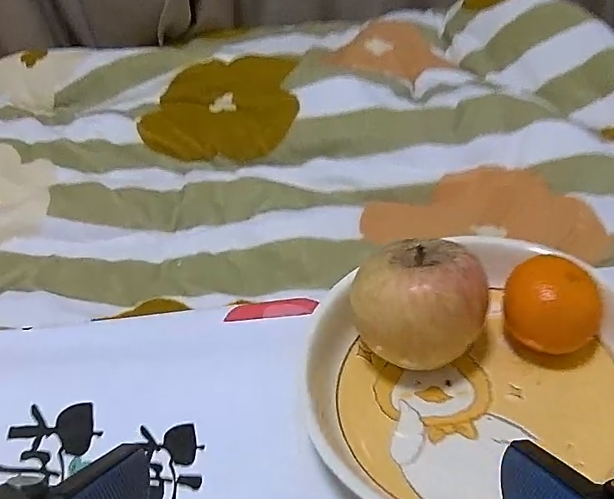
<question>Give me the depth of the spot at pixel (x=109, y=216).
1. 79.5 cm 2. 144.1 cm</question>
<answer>1</answer>
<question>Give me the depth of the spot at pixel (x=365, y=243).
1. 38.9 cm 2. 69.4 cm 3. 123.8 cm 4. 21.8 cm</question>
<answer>2</answer>
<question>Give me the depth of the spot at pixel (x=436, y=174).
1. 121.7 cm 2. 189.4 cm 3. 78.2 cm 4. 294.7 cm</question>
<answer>3</answer>
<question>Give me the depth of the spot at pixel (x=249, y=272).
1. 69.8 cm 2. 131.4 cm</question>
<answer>1</answer>
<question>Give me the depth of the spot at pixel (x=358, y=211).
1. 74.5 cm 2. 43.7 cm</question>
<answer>1</answer>
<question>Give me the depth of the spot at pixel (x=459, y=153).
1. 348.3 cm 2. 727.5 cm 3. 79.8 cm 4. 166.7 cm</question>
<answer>3</answer>
